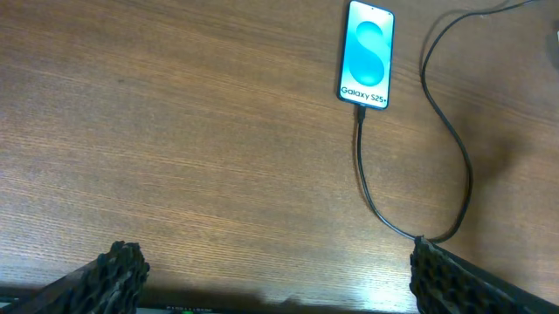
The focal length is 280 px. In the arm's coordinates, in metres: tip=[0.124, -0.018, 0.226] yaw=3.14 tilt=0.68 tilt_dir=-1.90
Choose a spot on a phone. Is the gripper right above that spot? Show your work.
Phone: at (363, 88)
Where the gripper would land: (225, 223)
Gap right in the picture ≈ 0.180 m
Gap up in the picture ≈ 0.181 m
Picture right, in the arm's axes = (cos(yaw), sin(yaw)) = (cos(3.14), sin(3.14)) = (-1.000, 0.002)
Picture up, in the arm's axes = (-sin(yaw), cos(yaw)) = (-0.002, -1.000)
Move = gap right * picture right + gap up * picture up = 0.180 * (-1.000, 0.002) + 0.181 * (-0.002, -1.000) = (-0.180, -0.181) m
New position = tip + move = (0.124, -0.018) + (-0.180, -0.181) = (-0.056, -0.199) m
Length of the move = sqrt((-0.180)^2 + (-0.181)^2) = 0.255 m
Lined up (within 0.02 m)? 0.255 >= 0.02, so no
